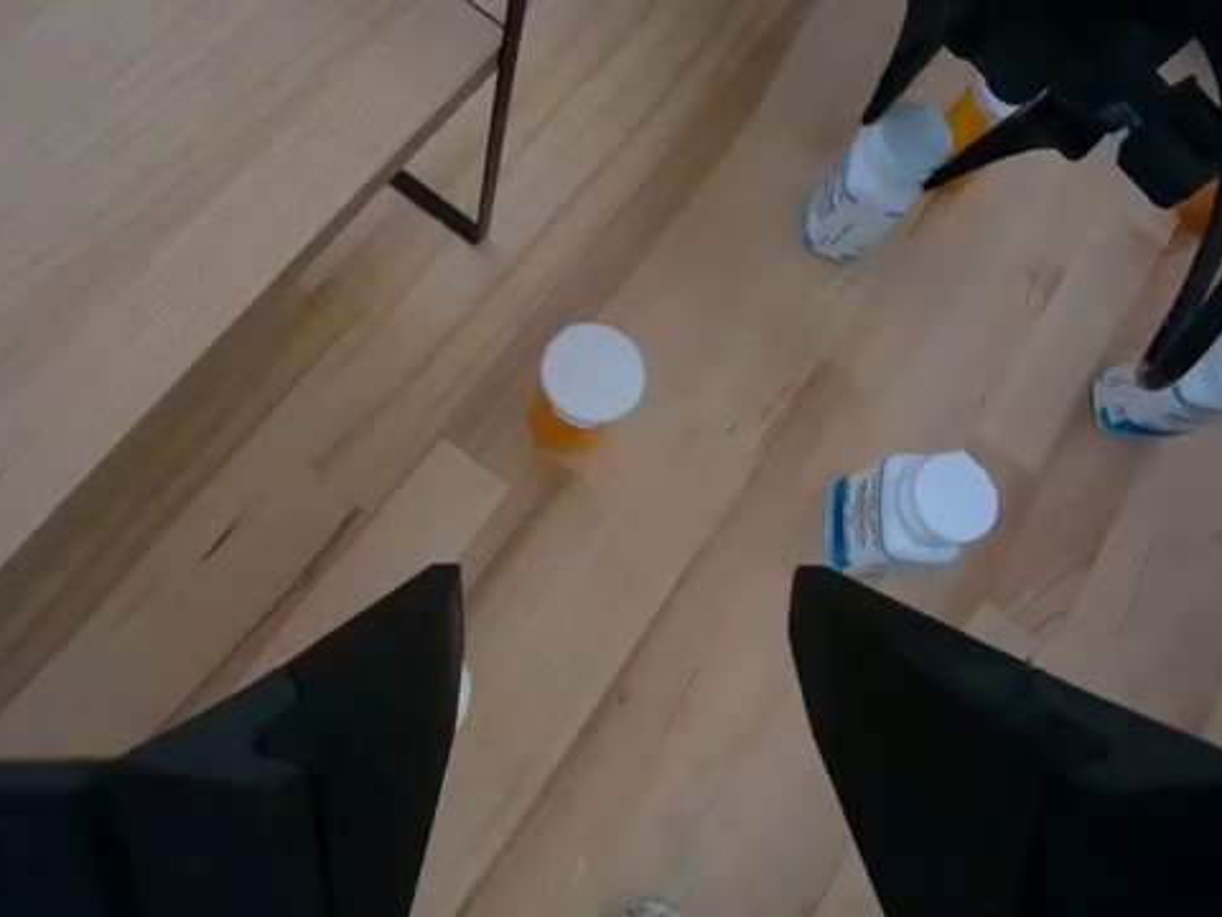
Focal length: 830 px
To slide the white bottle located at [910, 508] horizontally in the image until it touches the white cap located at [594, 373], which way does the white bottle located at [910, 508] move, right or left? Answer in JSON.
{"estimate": "left"}

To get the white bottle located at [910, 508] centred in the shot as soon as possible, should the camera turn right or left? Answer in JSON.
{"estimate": "right"}

